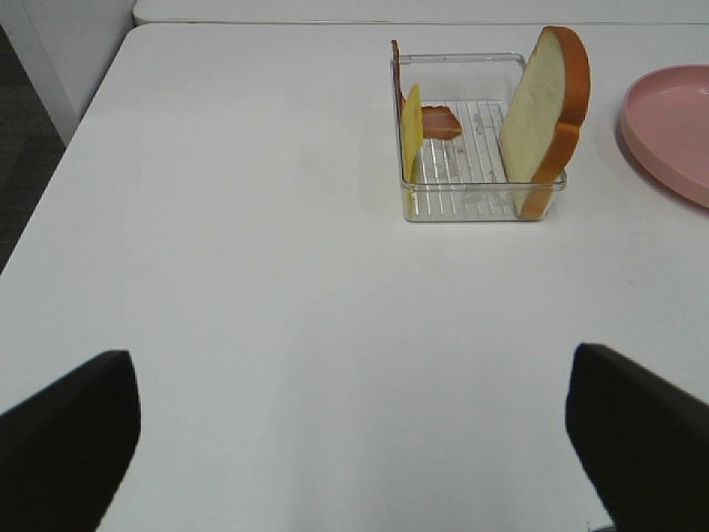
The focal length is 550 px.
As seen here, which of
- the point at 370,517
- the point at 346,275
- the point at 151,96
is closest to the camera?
the point at 370,517

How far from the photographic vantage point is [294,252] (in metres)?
0.454

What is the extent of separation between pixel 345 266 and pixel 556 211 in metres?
0.197

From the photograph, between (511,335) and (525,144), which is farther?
(525,144)

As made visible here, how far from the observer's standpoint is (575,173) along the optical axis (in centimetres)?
51.7

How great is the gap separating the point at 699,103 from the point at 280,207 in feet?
1.467

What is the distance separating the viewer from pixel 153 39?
666mm

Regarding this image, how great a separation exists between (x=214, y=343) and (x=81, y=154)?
10.30 inches

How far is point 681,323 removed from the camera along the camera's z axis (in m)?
0.412

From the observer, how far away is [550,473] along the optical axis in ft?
1.117

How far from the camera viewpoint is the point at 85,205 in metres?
0.488

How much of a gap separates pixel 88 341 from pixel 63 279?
0.067 meters

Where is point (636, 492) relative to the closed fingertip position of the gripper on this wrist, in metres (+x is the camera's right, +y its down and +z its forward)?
(0.050, 0.013, -0.023)

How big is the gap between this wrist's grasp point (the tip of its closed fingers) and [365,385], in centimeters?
26.6

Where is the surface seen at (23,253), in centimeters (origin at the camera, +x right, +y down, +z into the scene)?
(-26.9, 0.9, 45.3)

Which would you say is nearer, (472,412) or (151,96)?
(472,412)

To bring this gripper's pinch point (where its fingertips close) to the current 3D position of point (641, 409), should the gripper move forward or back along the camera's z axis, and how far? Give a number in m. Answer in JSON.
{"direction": "back", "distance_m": 0.026}

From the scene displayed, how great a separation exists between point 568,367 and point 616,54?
0.430 m

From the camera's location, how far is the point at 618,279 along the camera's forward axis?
43.8 centimetres

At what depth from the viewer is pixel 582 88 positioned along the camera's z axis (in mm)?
390

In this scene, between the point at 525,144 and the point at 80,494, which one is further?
the point at 525,144

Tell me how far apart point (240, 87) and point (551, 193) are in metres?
0.350

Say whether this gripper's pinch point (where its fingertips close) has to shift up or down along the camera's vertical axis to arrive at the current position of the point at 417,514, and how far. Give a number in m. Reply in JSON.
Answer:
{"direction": "down", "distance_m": 0.129}

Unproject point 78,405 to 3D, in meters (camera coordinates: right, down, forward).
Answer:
(-0.048, 0.028, 0.096)

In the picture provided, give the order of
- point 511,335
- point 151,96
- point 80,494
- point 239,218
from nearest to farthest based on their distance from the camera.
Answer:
point 80,494
point 511,335
point 239,218
point 151,96

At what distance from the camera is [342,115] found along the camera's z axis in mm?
573

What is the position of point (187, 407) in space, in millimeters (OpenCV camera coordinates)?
(-110, 110, 367)
